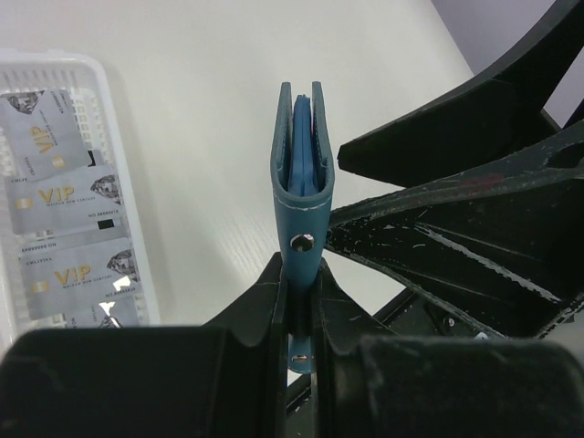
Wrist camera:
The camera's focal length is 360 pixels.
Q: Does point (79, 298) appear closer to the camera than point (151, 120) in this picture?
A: yep
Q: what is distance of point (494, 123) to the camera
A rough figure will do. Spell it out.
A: sixteen centimetres
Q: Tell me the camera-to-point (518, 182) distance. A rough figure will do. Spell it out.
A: ten centimetres
